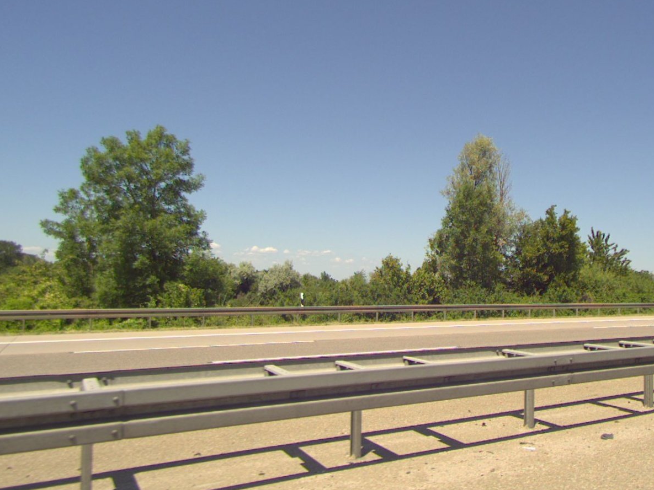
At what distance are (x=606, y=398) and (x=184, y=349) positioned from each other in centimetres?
908

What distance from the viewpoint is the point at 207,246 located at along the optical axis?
28.9 metres

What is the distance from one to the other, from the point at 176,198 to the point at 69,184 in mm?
7411

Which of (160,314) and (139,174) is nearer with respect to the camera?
(160,314)

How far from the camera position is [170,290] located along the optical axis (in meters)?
26.1

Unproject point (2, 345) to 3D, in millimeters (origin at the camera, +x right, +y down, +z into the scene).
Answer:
(-7741, 2344, 13866)

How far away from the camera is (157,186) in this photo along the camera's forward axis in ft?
102

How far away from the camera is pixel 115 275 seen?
2653 cm

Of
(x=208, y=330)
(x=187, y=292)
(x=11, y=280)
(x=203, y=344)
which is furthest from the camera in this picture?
(x=11, y=280)

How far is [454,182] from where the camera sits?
131 feet

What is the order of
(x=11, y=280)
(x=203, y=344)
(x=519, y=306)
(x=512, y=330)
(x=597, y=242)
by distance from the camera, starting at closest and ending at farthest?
(x=203, y=344)
(x=512, y=330)
(x=11, y=280)
(x=519, y=306)
(x=597, y=242)

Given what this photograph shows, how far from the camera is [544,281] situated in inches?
1383

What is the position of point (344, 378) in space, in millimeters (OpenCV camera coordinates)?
(135, 952, 3972)

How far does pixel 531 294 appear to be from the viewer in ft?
108

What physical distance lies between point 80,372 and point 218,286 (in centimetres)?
2047

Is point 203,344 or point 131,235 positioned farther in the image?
point 131,235

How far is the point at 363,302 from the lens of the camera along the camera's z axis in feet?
81.4

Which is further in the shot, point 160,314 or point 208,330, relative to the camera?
point 160,314

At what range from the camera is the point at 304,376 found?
3.86 metres

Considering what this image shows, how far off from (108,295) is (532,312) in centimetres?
2144

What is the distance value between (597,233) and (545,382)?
160 ft

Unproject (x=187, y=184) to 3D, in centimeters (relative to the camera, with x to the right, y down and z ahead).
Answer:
(-740, -309, 3029)

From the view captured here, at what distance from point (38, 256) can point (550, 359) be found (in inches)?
1089
